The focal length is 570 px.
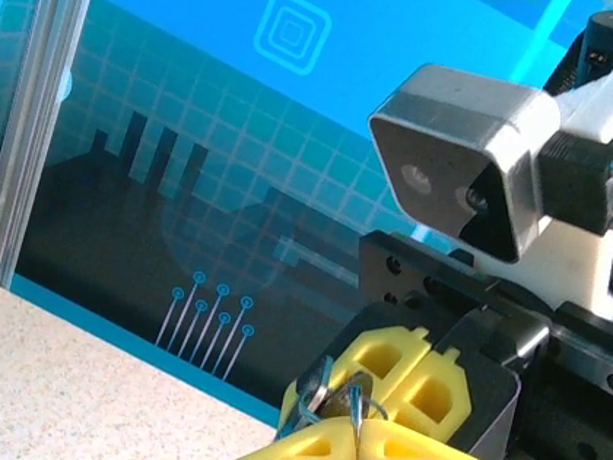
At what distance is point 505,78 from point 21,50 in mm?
554

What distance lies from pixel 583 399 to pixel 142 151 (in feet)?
2.19

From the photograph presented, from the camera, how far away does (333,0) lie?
62.4 cm

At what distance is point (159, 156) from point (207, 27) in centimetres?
17.4

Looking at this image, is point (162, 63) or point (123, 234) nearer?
point (162, 63)

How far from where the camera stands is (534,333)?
151mm

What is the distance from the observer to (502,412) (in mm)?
137

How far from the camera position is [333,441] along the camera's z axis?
80mm

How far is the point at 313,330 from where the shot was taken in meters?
0.78

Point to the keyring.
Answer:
[355,402]

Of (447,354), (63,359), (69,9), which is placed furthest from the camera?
(63,359)

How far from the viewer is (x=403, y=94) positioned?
0.467 feet

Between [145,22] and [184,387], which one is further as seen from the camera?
[184,387]

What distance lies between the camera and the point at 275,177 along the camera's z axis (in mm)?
714

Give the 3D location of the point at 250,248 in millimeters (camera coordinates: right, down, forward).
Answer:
(-73, 25, 756)

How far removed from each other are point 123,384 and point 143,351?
8.7 centimetres

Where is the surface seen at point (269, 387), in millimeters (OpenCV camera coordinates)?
(-53, 229, 825)

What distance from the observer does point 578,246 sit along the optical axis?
0.15 metres
